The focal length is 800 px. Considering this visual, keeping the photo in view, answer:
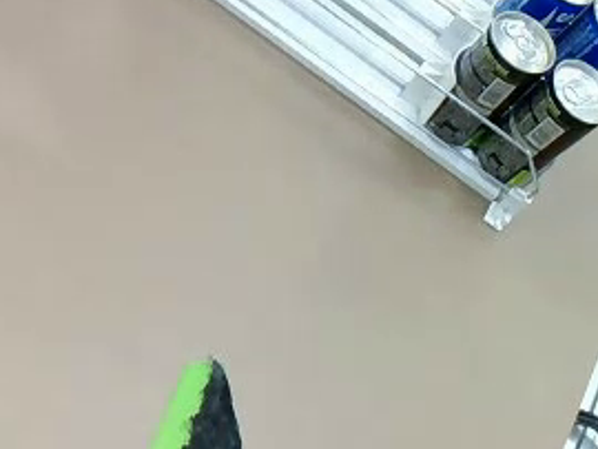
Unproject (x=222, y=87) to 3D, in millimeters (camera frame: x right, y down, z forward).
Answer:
(-57, -100, 581)

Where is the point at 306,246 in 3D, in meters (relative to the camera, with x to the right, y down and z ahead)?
(0.005, 0.016, 0.557)

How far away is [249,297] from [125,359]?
9.3 cm

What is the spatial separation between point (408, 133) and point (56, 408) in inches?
13.01

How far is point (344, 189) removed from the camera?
1.917 feet

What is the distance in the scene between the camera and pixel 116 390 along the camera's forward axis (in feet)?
1.577

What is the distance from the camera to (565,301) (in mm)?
612

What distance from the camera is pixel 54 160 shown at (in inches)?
20.44

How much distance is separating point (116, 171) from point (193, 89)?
3.47 inches

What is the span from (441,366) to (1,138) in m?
0.341

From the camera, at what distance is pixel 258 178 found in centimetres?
56.4

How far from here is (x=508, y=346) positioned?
580 millimetres

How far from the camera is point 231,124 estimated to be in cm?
57.3

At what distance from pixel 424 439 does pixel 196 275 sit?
0.189 m

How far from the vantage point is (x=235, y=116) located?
1.892 feet

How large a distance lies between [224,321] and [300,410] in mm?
75

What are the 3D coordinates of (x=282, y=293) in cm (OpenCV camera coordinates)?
(-1.2, 4.6, 53.9)

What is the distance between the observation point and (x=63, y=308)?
48.8cm
